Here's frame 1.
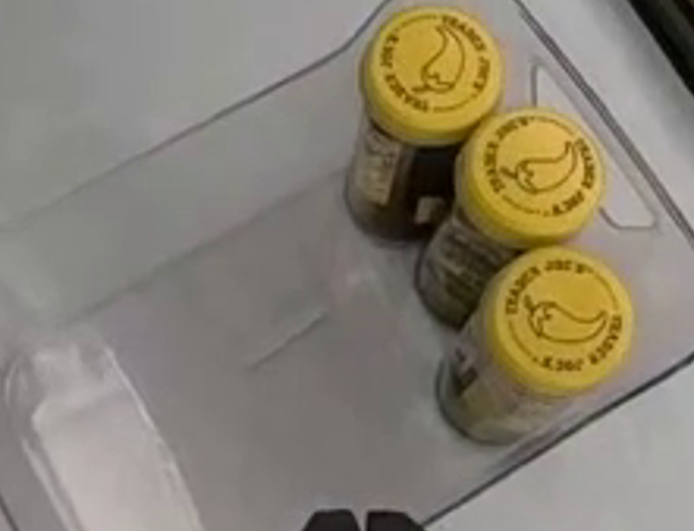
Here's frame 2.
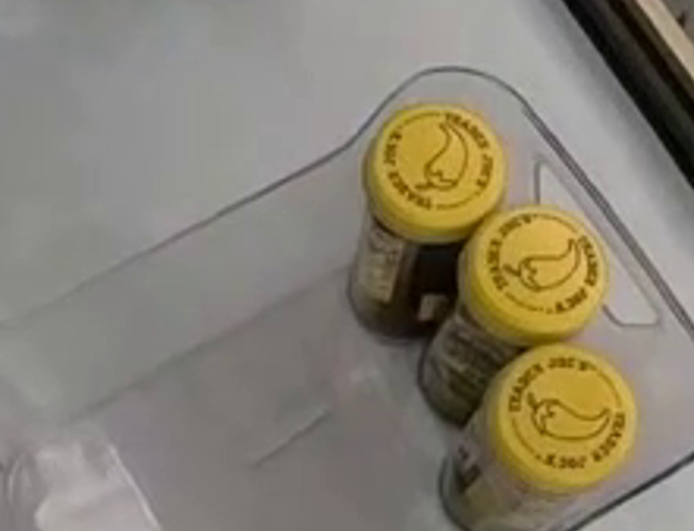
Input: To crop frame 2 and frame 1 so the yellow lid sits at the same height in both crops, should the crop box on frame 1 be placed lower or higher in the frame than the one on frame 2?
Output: higher
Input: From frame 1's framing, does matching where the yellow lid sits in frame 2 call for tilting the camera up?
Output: yes
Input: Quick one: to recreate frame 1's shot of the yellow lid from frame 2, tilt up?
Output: no
